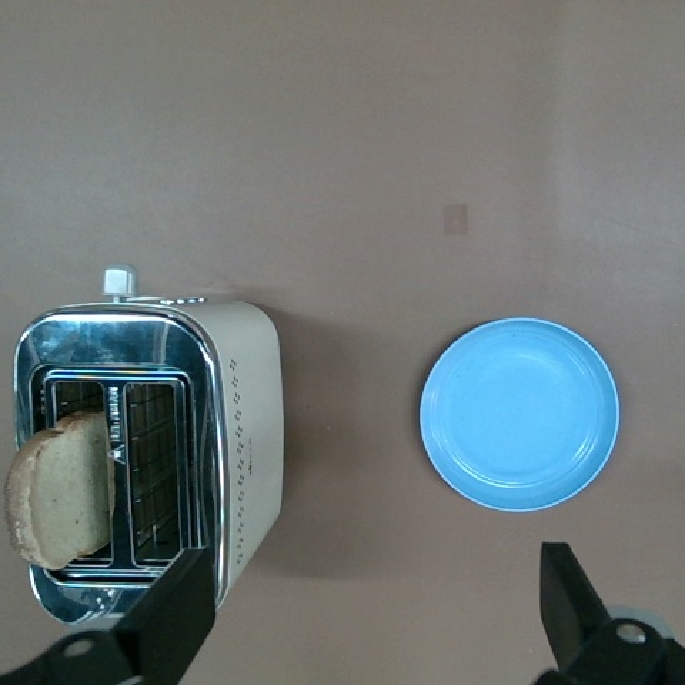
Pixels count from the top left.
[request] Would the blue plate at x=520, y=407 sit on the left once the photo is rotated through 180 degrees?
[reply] yes
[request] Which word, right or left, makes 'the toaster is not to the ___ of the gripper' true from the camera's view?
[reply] right
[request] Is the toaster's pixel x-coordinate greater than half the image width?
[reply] no
